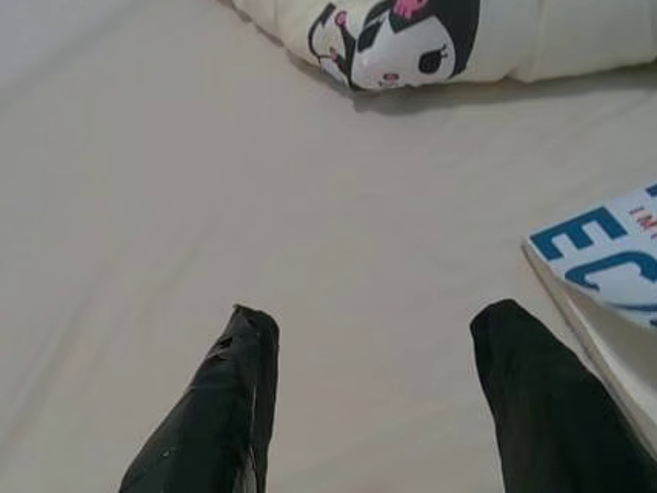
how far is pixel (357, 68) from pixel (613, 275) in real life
~22.2 centimetres.
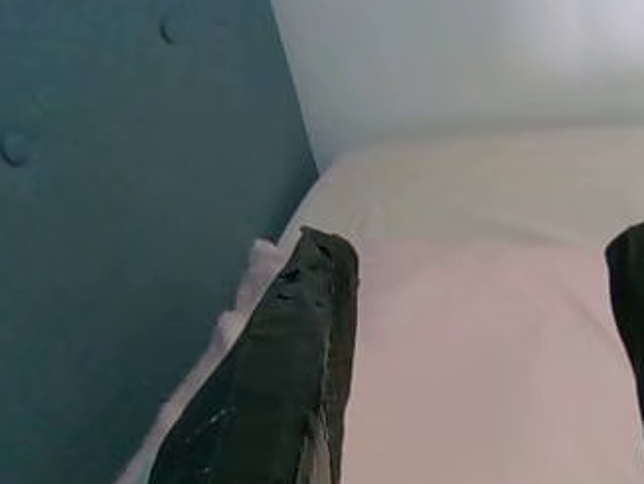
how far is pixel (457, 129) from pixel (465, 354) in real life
~51.5 centimetres.
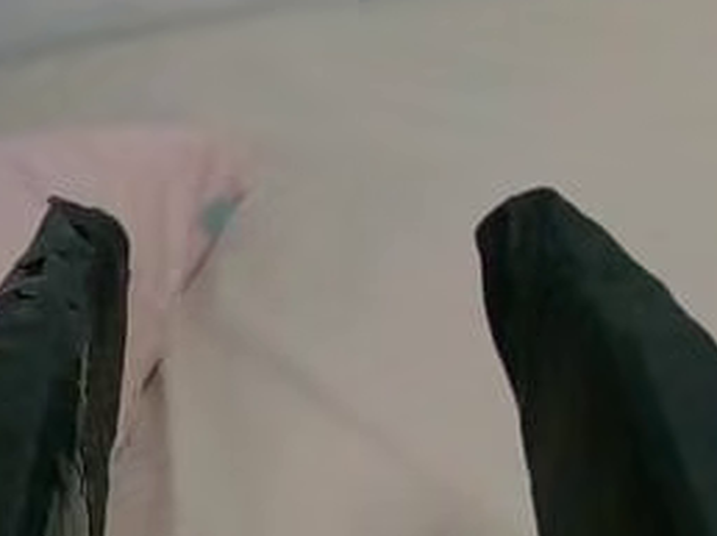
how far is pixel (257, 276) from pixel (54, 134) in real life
~17.5 centimetres.
